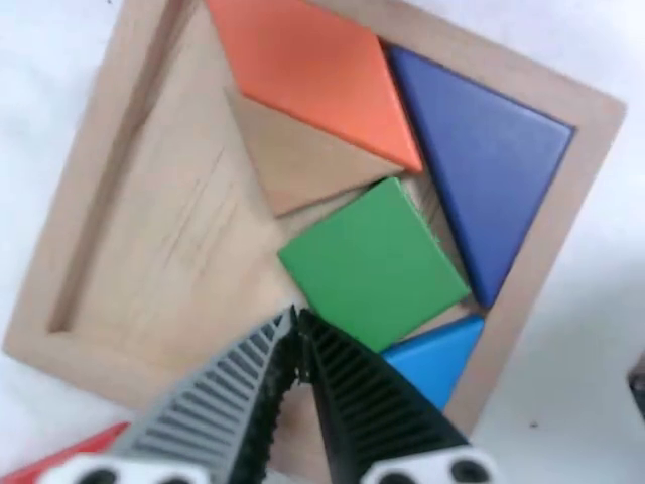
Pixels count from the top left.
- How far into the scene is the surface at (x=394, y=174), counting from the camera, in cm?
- About 11.4 centimetres from the camera.
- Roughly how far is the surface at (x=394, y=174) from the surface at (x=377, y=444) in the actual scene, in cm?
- About 6.2 centimetres.
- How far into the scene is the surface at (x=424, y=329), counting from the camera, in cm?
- It's 12.0 centimetres away.
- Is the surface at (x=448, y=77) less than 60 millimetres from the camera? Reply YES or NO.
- NO
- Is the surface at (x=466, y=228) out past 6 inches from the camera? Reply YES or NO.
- NO
